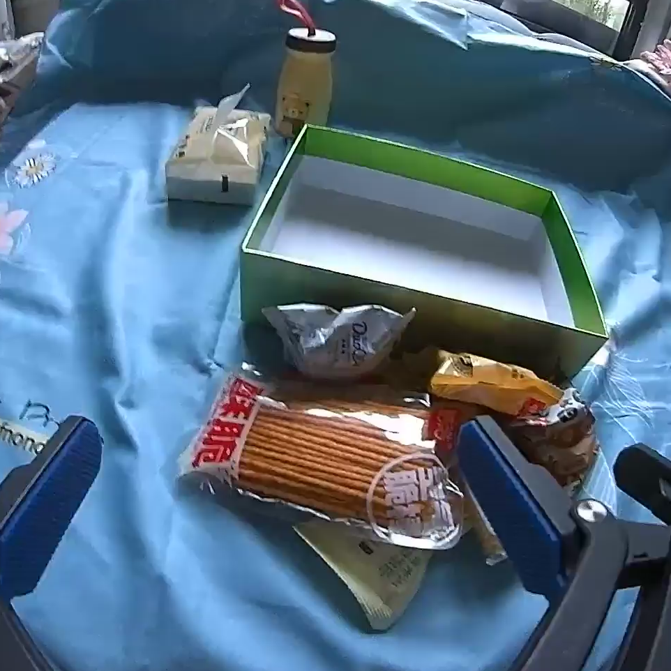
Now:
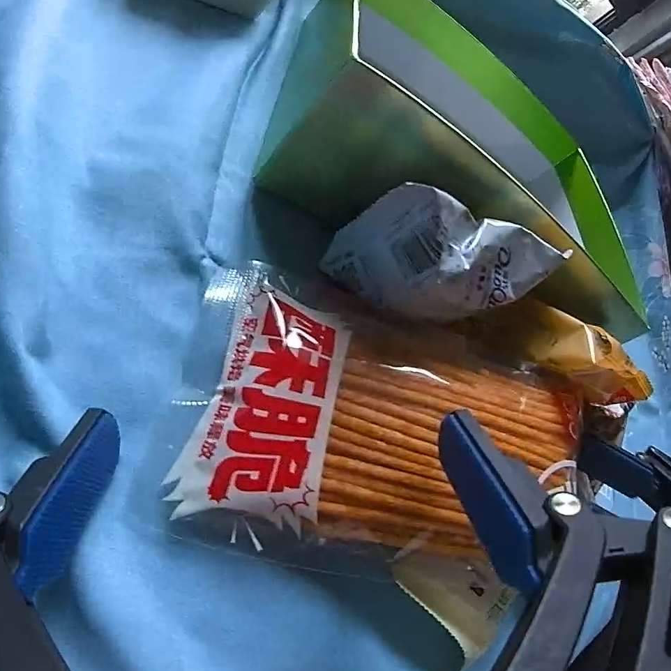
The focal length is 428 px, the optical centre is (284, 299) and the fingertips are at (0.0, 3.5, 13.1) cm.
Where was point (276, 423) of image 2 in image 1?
[223, 432]
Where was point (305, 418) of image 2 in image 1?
[236, 429]
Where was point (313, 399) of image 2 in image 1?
[242, 420]
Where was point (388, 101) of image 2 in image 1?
[266, 265]
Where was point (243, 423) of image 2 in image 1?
[210, 433]
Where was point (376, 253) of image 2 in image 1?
[290, 345]
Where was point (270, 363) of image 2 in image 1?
[227, 407]
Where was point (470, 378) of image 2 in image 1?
[354, 407]
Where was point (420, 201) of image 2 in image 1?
[277, 314]
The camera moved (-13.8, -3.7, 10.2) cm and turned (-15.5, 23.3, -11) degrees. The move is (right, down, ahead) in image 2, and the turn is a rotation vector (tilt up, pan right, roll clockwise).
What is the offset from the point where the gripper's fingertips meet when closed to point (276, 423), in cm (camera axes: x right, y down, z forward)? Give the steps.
Same point in image 1: (223, 432)
Lens distortion: small
With the camera's turn undone = (223, 432) rotated by (15.5, -23.3, 11) degrees = (13, 289)
Shift in x = 13 - 276 = -263 px
Pixels from centre = 13 - 284 = -271 px
Depth = (focal length · move right - pixels from centre · move ahead) / shift = (428 · (-13.8) - (-271) · 10.2) / (-263) = (-5906.4 - (-2764.2)) / (-263) = -3142.2 / (-263) = 11.9 cm
Right of the camera = (x - centre x) · depth / focal length = (276 - 284) · 11.9 / 428 = -0.2 cm
Down from the camera = (y - centre y) · depth / focal length = (423 - 299) · 11.9 / 428 = 3.4 cm
Offset = (right, down, depth) - fingertips = (-0.2, 3.4, 11.9) - (0.0, 3.5, 13.1) = (-0.2, -0.1, -1.2) cm
Between the fingers? yes
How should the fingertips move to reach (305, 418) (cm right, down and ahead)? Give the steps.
Same point in image 1: (236, 429)
Lens distortion: small
With the camera's turn undone = (236, 429) rotated by (15.5, -23.3, 11) degrees = (30, 288)
Shift in x = 30 - 305 = -275 px
Pixels from centre = 30 - 284 = -254 px
Depth = (focal length · move right - pixels from centre · move ahead) / shift = (428 · (-13.8) - (-254) · 10.2) / (-275) = (-5906.4 - (-2590.8)) / (-275) = -3315.6 / (-275) = 12.1 cm
Right of the camera = (x - centre x) · depth / focal length = (305 - 284) · 12.1 / 428 = 0.6 cm
Down from the camera = (y - centre y) · depth / focal length = (418 - 299) · 12.1 / 428 = 3.4 cm
Offset = (right, down, depth) - fingertips = (0.6, 3.4, 12.1) - (0.0, 3.5, 13.1) = (0.6, -0.1, -1.0) cm
Between the fingers? yes
